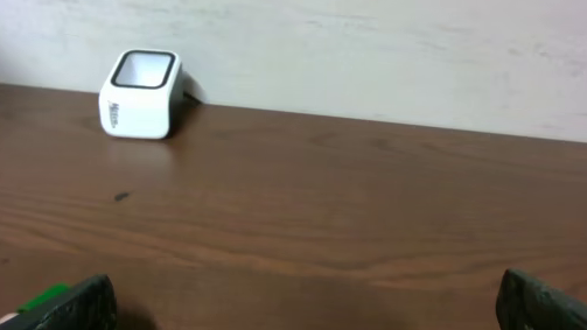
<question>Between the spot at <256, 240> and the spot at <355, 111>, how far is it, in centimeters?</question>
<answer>32.5 centimeters</answer>
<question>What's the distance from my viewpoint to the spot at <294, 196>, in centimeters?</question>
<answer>41.6 centimeters</answer>
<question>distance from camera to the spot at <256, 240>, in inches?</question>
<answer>13.9 inches</answer>
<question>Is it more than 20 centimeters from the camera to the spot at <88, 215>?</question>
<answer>yes</answer>
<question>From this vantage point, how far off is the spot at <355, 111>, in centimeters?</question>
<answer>60.4 centimeters</answer>
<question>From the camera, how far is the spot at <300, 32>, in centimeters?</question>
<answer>55.0 centimeters</answer>
